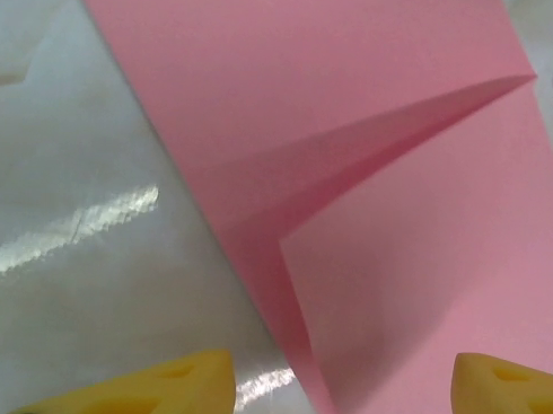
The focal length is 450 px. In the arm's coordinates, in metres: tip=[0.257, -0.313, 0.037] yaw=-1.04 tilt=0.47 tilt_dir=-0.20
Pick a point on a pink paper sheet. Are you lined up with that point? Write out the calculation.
Pink paper sheet: pixel (308, 73)
Where the gripper would land: (313, 330)
Offset right in the picture ≈ -0.001 m
Offset up in the picture ≈ 0.066 m
Picture right, in the arm's axes = (cos(yaw), sin(yaw)) = (cos(-1.04), sin(-1.04)) = (0.506, -0.862)
Picture up, in the arm's axes = (-sin(yaw), cos(yaw)) = (0.862, 0.506)
Move = offset right * picture right + offset up * picture up = -0.001 * (0.506, -0.862) + 0.066 * (0.862, 0.506) = (0.056, 0.034) m
Target = tip + move = (0.257, -0.313) + (0.056, 0.034) = (0.313, -0.279) m
Distance to move = sqrt(0.056^2 + 0.034^2) = 0.066 m
Lined up (within 0.02 m)? 0.066 >= 0.02, so no
